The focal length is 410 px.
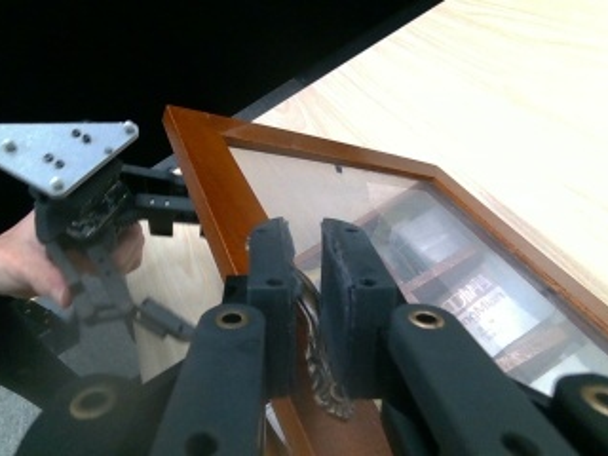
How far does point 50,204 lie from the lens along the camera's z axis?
23.0 centimetres

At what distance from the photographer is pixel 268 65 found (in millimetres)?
761

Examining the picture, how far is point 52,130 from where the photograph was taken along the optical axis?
8.26 inches

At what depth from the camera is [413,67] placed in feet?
1.557

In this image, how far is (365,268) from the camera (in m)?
0.086

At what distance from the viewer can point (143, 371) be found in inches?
13.85

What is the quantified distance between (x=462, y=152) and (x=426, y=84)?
0.113 metres

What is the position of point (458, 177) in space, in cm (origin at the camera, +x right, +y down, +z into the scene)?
(13.0, -4.3, 36.2)

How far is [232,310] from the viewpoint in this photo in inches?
2.89

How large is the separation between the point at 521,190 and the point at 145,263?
1.190 feet

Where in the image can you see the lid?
[398,202]

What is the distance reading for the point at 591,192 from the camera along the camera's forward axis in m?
0.314

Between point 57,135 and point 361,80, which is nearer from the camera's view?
point 57,135

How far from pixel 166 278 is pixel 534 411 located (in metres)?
0.396

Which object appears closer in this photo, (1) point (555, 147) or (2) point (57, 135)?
(2) point (57, 135)

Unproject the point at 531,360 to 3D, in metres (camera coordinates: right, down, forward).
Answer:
(0.114, 0.067, 0.218)

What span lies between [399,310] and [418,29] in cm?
52.1

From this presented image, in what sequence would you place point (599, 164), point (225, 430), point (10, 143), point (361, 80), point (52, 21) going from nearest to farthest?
point (225, 430)
point (10, 143)
point (599, 164)
point (361, 80)
point (52, 21)
